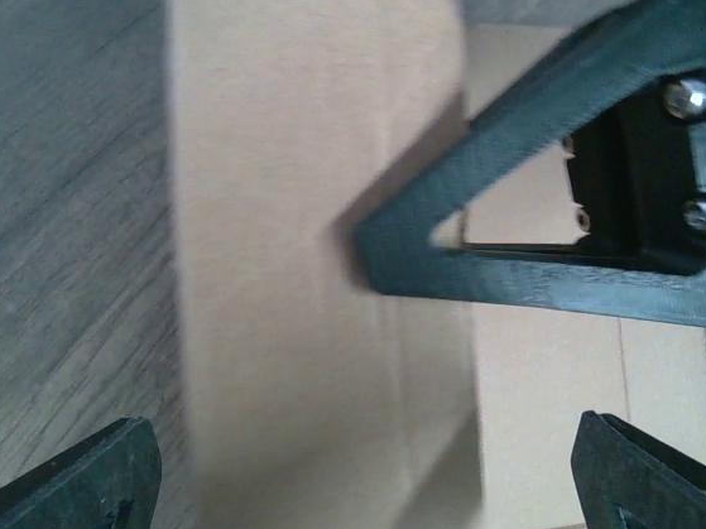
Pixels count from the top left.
I need to know if point (173, 101) is closer than 75 millimeters to the camera. Answer yes or no.
Answer:
No
Need depth of point (704, 107) from the camera. Use millimetres. Number only.
Answer:
82
Find the depth of point (257, 331). Use millimetres. Number only.
Answer:
99
Work out how far point (590, 282) is from the camera's viewpoint. Use millimetres. Number only.
Answer:
91
Quick one: depth of point (464, 302), in millimetres? Number only.
Answer:
103
What distance is point (441, 215) from the camera at, in millimetres? Number only.
Answer:
93
